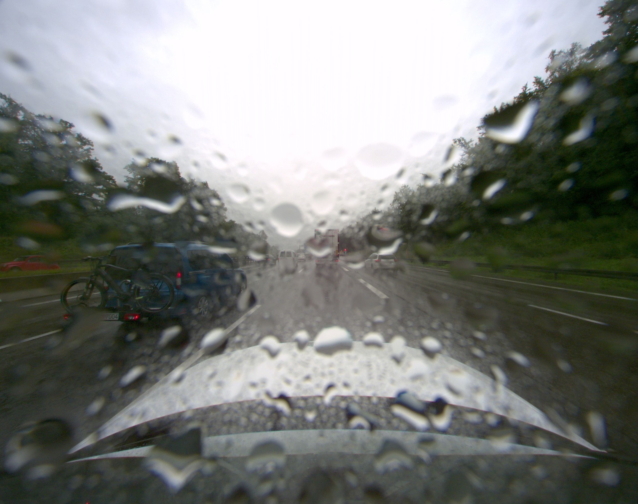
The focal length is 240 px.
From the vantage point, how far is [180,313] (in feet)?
14.9

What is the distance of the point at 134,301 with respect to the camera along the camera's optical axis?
13.4 ft

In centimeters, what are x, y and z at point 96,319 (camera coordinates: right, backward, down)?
(-349, -367, 105)

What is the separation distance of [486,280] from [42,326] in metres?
15.5

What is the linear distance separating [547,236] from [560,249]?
417 centimetres

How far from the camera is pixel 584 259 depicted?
13.1m

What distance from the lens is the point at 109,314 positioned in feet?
12.5

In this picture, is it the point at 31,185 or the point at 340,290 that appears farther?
the point at 31,185

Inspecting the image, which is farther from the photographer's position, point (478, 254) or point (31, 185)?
point (31, 185)

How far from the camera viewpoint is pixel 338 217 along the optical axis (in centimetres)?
2489

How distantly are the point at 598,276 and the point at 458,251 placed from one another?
53.4 ft

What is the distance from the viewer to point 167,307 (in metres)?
4.25

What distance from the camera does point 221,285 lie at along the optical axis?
21.0 feet

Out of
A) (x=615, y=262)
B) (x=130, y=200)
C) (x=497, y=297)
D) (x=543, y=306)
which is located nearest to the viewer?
(x=543, y=306)

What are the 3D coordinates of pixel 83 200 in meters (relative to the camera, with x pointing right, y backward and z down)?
(-40.31, -40.11, -8.35)

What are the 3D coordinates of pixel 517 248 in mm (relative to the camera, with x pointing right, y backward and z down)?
(14502, -17849, -162)

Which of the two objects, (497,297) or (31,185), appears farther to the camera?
(31,185)

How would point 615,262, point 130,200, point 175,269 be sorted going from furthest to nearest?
1. point 130,200
2. point 615,262
3. point 175,269

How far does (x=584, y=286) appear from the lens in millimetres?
10035

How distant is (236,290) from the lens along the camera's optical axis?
7658mm

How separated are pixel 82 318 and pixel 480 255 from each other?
2576 centimetres

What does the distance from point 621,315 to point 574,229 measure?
1610 centimetres

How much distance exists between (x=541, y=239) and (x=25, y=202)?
7292 cm
